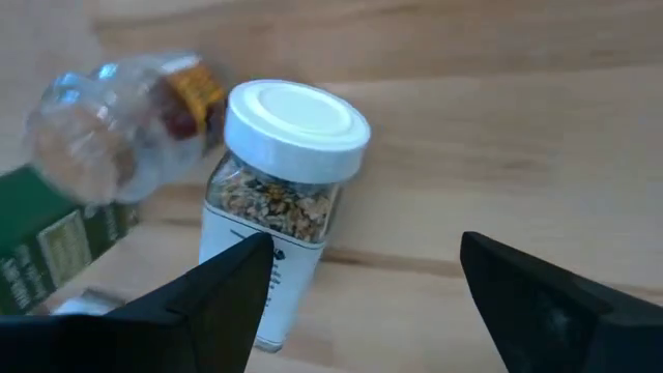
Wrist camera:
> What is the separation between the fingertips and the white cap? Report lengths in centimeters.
4.3
